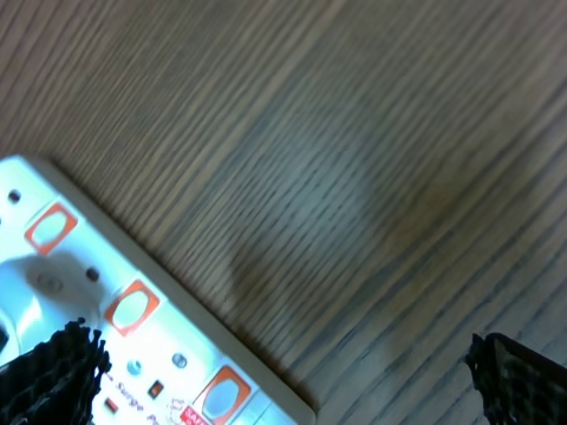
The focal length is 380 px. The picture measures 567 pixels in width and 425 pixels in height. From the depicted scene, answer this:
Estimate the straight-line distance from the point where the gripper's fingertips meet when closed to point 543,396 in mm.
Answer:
53

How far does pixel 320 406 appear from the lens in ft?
0.580

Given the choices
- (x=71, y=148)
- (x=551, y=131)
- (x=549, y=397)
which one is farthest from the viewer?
(x=71, y=148)

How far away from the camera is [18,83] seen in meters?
0.215

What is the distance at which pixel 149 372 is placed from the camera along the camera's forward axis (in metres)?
0.171

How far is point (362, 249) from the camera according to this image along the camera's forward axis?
17.2cm

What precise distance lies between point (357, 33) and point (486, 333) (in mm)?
143

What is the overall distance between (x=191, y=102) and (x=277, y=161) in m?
0.053

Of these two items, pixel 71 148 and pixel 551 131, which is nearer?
pixel 551 131

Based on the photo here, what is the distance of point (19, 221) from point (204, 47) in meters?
0.121

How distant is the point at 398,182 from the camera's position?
0.551ft

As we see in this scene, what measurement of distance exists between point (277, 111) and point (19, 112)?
148 millimetres

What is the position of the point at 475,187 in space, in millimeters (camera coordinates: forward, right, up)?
(161, 82, 11)

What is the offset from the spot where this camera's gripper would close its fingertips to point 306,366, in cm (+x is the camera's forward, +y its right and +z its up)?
(8.3, 0.8, -3.7)

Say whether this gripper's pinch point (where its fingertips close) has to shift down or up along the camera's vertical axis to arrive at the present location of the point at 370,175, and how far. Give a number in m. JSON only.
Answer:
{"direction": "up", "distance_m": 0.051}

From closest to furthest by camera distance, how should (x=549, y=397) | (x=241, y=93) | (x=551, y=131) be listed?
(x=549, y=397) → (x=551, y=131) → (x=241, y=93)

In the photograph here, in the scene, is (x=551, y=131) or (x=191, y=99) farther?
(x=191, y=99)

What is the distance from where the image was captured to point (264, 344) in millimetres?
183

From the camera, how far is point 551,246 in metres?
0.154

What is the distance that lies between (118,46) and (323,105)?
4.44 inches

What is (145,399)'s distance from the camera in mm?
172

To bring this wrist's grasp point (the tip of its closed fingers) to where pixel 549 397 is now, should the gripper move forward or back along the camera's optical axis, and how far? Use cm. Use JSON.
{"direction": "back", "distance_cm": 2.6}

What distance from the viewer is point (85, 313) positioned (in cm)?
16.0

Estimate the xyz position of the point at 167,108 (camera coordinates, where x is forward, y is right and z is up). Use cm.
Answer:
(19.3, -5.8, 5.2)

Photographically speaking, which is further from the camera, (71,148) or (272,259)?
(71,148)

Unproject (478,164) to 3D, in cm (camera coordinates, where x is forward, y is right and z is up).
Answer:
(16.0, 8.3, 2.0)

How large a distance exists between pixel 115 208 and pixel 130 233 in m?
0.016
